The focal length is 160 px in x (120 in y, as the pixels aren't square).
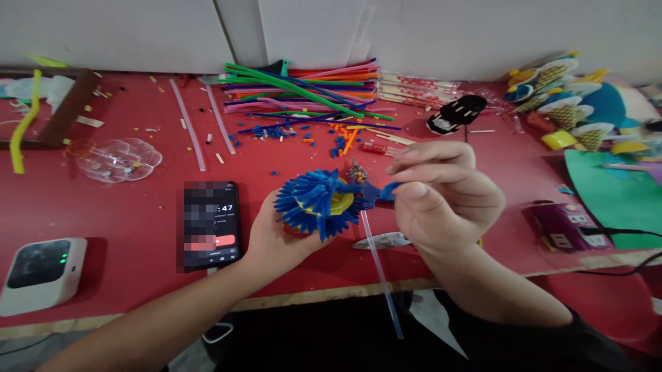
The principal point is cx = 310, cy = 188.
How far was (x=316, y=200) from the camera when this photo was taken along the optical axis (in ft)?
0.407

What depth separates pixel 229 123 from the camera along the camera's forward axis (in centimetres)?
31.5

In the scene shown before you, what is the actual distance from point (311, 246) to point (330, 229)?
1.52 inches

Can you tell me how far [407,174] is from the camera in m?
0.097

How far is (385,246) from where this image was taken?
0.248 m

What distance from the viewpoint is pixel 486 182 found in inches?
4.01

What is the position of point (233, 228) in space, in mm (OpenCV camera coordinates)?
(-113, 77, 237)

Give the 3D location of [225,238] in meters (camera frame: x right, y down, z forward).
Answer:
(-0.120, 0.093, 0.229)

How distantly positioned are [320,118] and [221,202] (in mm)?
287

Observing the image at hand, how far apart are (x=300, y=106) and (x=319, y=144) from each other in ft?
0.409

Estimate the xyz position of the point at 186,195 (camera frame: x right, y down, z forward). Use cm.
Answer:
(-17.9, 1.2, 23.4)

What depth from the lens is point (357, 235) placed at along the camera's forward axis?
255mm

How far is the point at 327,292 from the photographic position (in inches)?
8.88

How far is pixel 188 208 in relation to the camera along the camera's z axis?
235mm

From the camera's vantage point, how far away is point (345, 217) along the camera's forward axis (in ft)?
0.508
